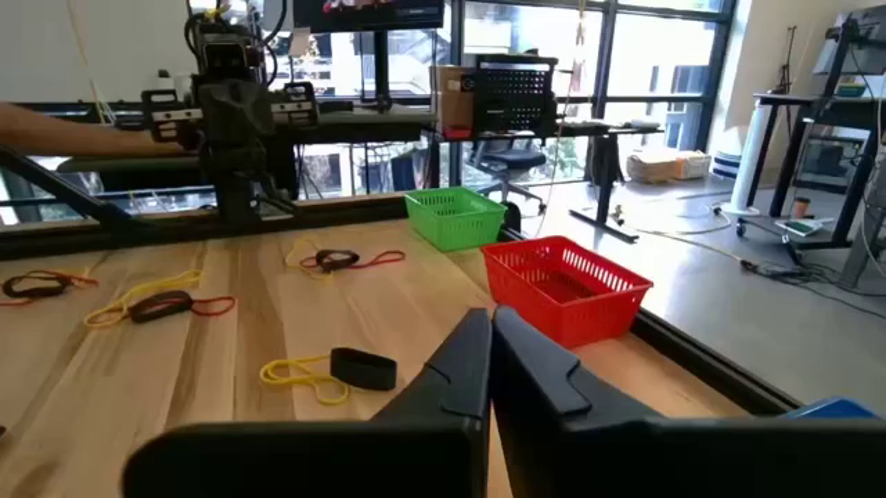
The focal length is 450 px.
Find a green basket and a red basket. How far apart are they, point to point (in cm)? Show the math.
Green basket: pixel (457, 219), depth ≈ 61.7 cm
Red basket: pixel (568, 281), depth ≈ 52.0 cm
Difference in the image plane ≈ 14.9 cm
Depth difference = 61.7 - 52.0 = 9.7 cm
Distance = sqrt(difference in the image plane^2 + depth difference^2) = sqrt(14.9^2 + 9.7^2) = 17.8 cm
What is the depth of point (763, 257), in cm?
282.8
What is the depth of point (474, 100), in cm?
232.3
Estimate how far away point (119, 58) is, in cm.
255.6
